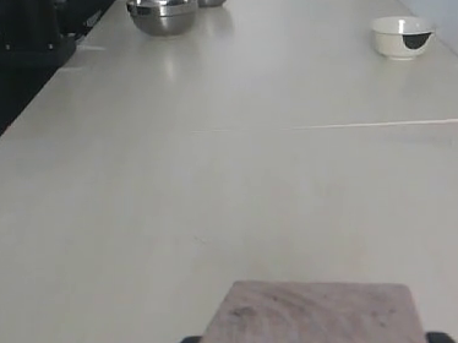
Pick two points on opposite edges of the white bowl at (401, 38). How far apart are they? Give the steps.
True span ≈ 9.9 cm
Edge pixels: (374, 38), (429, 38)
Span in pixels = 429 - 374 = 55 px
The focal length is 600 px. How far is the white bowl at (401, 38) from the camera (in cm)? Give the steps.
Distance from the camera = focal length · true span / span in pixels = 600 · 9.9 / 55 = 108.0 cm
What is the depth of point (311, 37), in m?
1.23
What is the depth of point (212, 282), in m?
0.53
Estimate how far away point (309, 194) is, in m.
0.67
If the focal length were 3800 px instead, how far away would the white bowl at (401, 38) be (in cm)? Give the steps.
Distance from the camera = focal length · true span / span in pixels = 3800 · 9.9 / 55 = 684.0 cm
